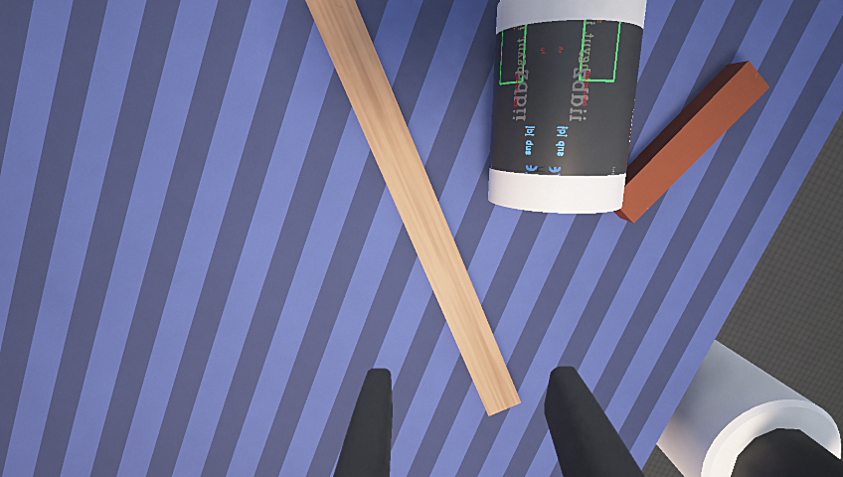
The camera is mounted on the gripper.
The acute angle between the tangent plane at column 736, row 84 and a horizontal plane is 0 degrees.
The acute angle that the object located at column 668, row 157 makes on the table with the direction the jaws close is 47 degrees.
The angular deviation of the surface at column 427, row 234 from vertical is 90 degrees.
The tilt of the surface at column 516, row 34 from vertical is 29 degrees.
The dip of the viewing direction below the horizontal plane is 75 degrees.
